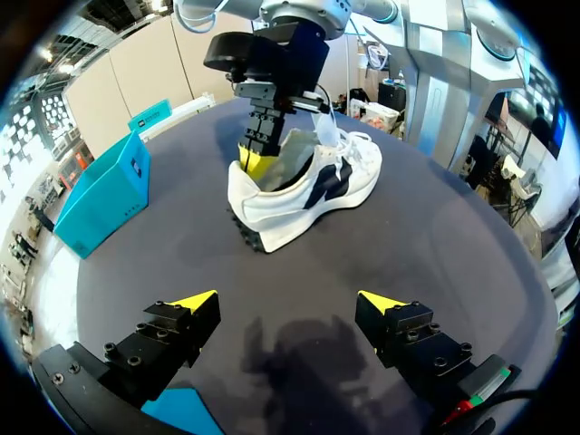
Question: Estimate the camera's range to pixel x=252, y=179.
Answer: 21.9 centimeters

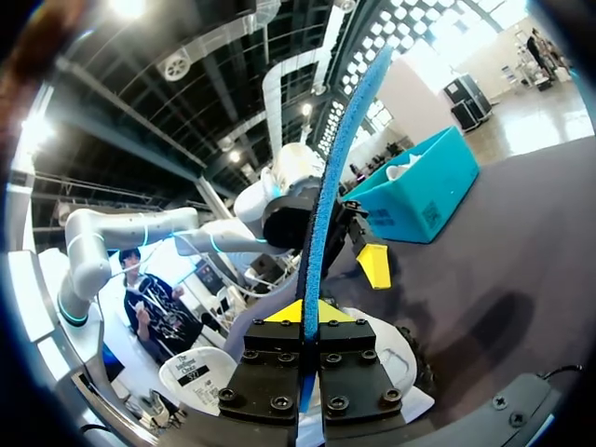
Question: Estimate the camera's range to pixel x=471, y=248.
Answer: 22.5 centimeters

